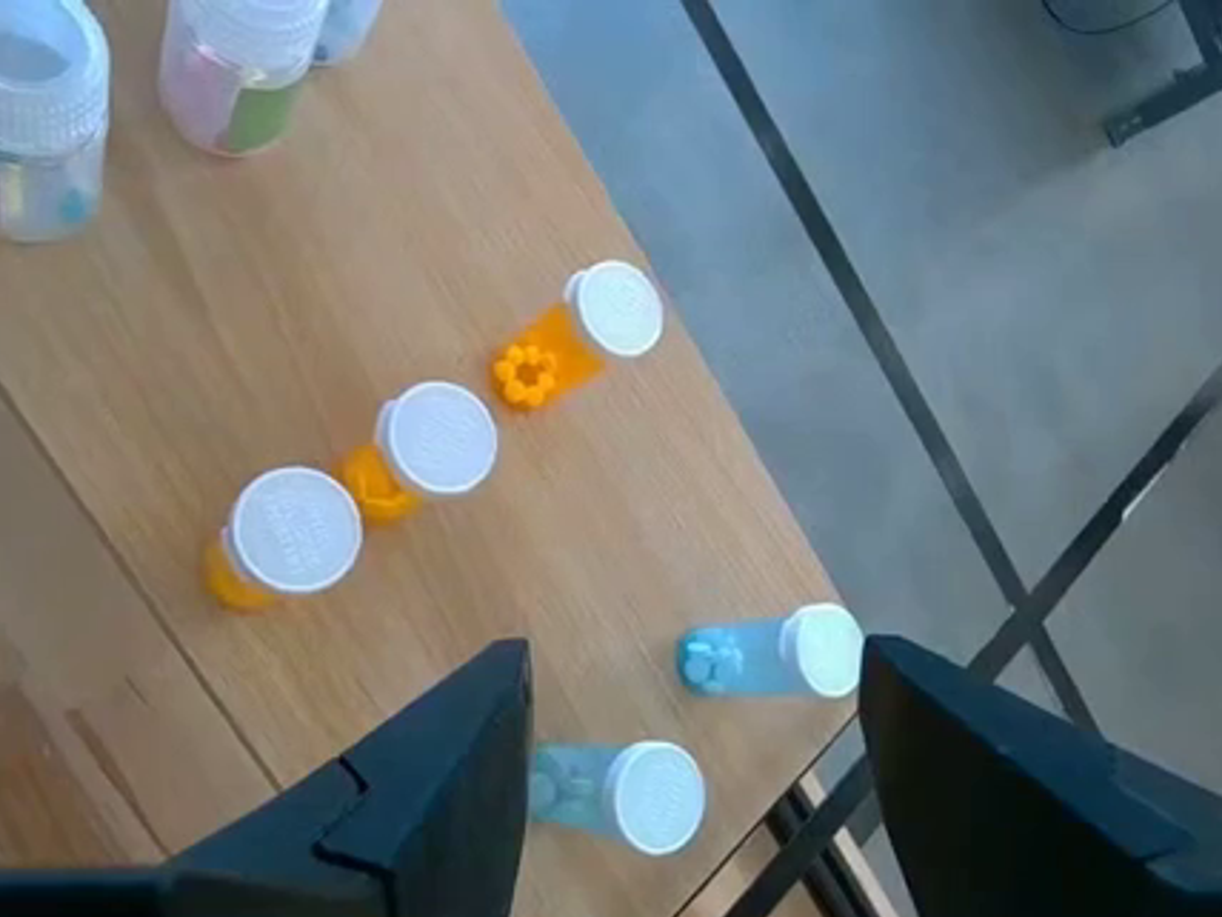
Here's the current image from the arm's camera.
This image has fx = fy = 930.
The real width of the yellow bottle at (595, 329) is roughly one inch.
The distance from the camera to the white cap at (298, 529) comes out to seven inches.
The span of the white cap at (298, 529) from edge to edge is one inch.
